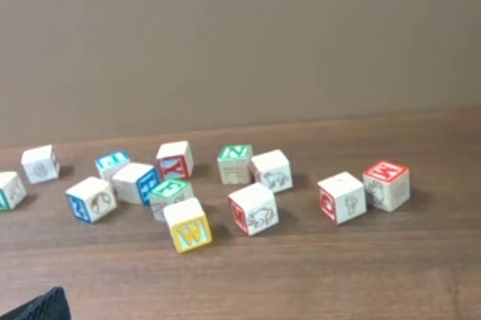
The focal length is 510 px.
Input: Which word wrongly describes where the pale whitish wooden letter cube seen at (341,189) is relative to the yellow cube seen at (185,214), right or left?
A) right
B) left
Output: B)
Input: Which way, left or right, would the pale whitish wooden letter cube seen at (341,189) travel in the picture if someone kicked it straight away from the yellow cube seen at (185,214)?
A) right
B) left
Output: A)
